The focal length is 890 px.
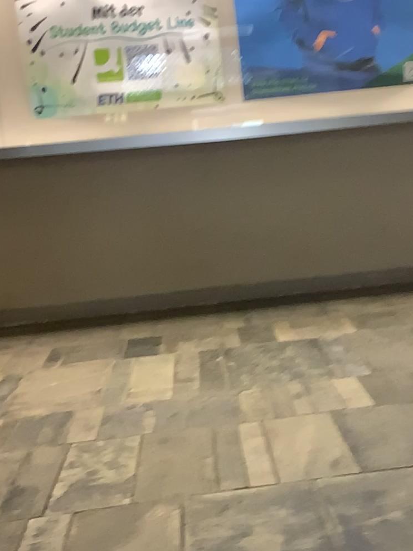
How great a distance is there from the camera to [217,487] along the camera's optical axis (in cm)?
192

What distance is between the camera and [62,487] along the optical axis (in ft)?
6.61

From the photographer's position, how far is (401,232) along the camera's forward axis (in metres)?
4.09

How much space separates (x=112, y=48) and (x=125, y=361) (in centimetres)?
149

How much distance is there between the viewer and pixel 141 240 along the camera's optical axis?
4.07m

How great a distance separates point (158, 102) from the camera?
394 centimetres

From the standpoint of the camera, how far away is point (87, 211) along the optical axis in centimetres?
404

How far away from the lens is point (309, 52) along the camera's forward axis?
394cm

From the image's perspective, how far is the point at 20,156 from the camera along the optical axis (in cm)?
394

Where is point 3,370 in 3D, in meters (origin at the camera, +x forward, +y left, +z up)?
(3.25, 0.72, -0.34)

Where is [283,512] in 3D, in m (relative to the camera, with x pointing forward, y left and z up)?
(1.75, -0.15, -0.47)

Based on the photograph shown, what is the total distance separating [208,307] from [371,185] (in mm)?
937

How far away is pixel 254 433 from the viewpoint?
2.25 meters

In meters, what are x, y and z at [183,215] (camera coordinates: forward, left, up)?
(4.06, 0.10, 0.27)
